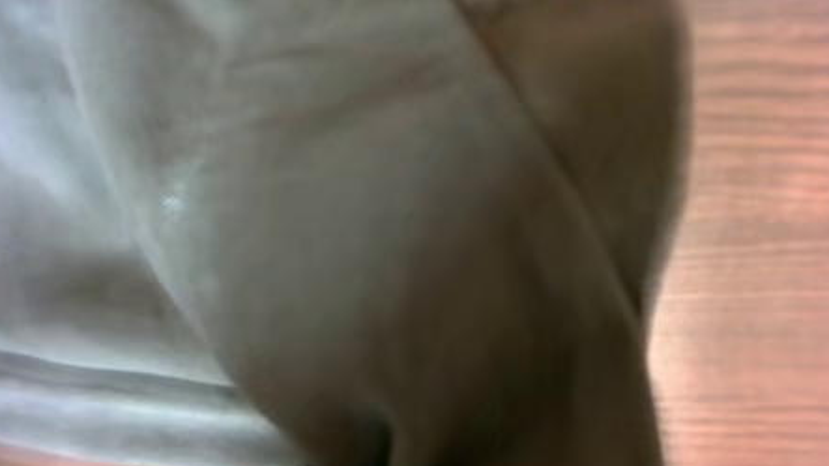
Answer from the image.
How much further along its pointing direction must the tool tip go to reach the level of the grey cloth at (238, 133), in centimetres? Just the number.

16.3

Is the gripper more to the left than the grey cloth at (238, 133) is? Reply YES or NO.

NO

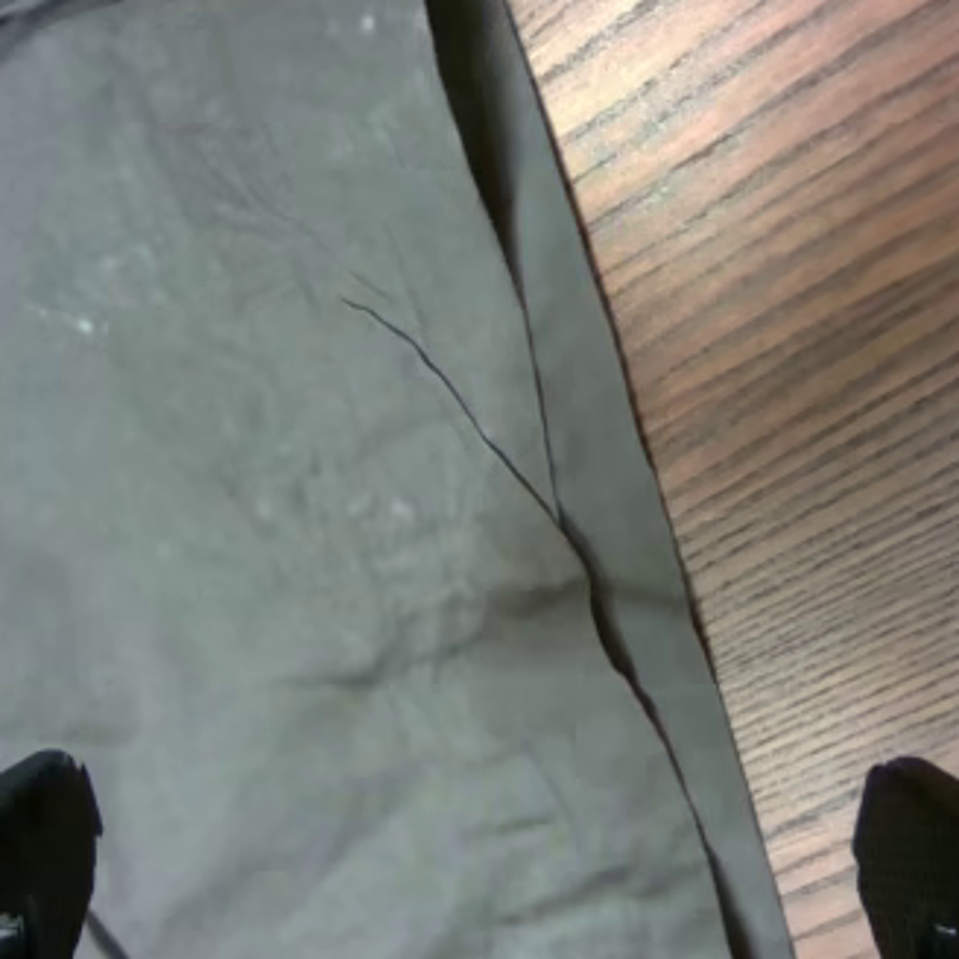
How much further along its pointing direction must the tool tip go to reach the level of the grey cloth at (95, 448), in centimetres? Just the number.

14.1

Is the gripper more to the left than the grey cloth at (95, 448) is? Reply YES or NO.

NO

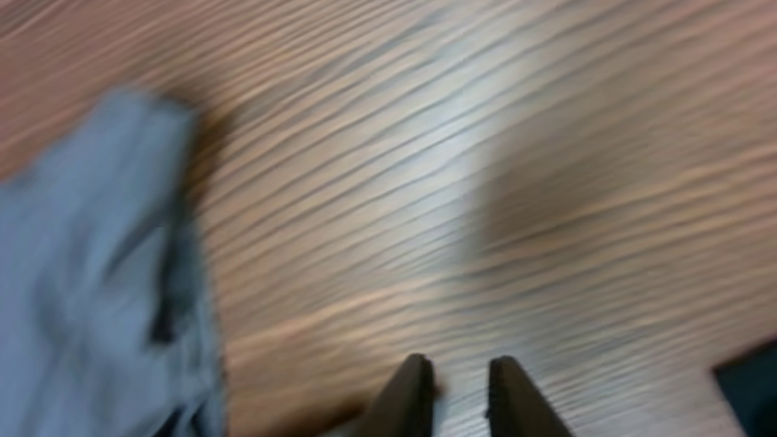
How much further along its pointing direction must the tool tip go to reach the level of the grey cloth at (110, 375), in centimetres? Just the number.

14.0

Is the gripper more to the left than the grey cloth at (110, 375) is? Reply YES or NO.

NO

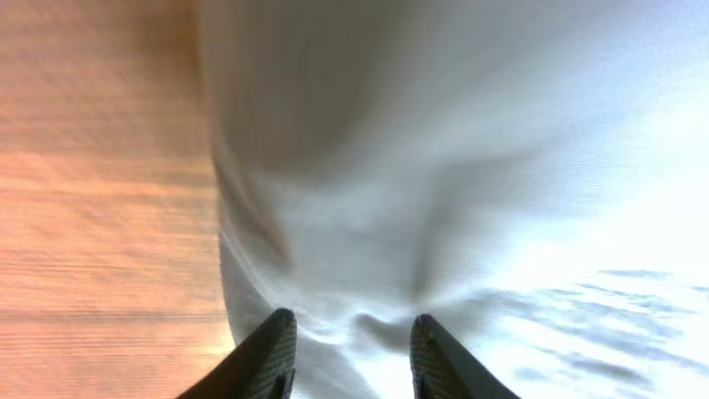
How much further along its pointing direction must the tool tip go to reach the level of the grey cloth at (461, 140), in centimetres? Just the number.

4.1

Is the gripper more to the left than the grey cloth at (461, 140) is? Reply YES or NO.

YES

